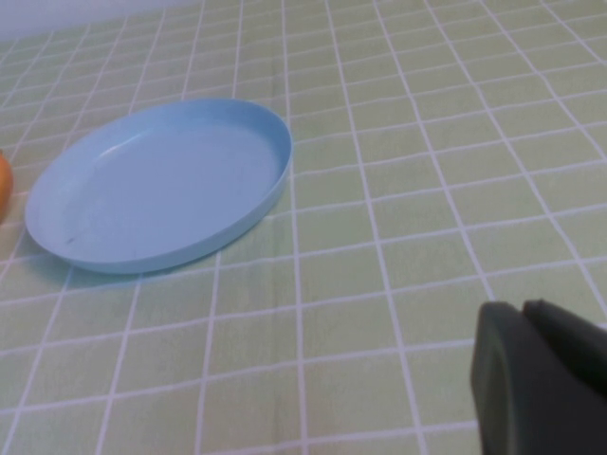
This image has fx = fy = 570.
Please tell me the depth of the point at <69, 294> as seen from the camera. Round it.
Roughly 33cm.
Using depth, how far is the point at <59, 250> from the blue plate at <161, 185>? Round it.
Roughly 8cm.
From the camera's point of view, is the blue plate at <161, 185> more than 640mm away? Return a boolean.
False
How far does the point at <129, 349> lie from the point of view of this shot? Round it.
Roughly 30cm.
